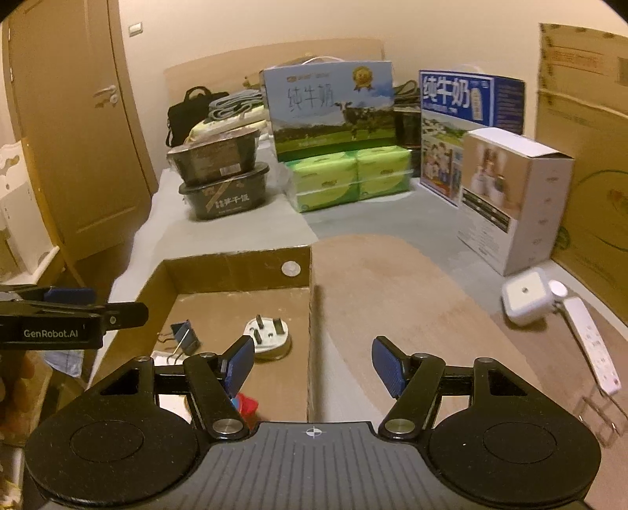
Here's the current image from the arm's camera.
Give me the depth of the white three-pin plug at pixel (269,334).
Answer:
About 0.309m
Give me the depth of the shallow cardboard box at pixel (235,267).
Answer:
About 0.378m
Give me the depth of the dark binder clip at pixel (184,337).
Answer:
About 0.305m
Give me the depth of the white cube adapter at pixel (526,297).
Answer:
About 0.279m
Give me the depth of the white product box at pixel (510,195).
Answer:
About 0.311m
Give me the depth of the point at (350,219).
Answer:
About 0.538m
